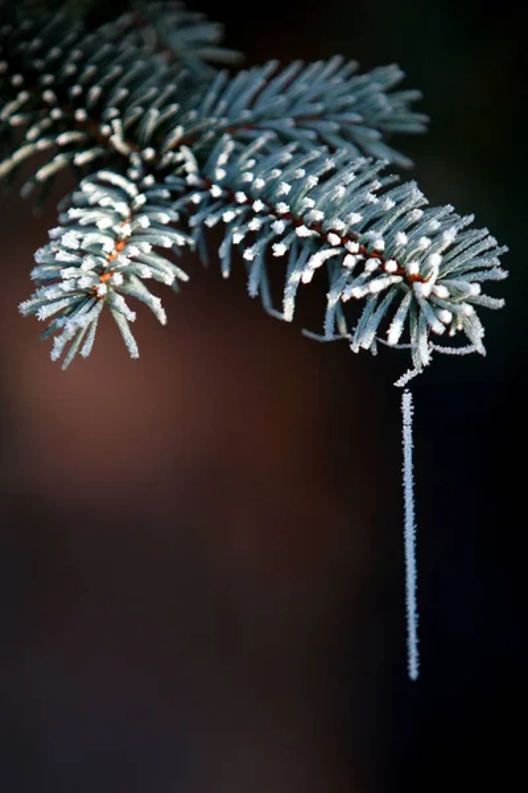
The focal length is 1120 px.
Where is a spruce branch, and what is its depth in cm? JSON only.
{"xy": [346, 242], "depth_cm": 32.8}
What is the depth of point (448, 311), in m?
0.309
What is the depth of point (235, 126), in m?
0.377
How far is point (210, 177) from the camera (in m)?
0.354
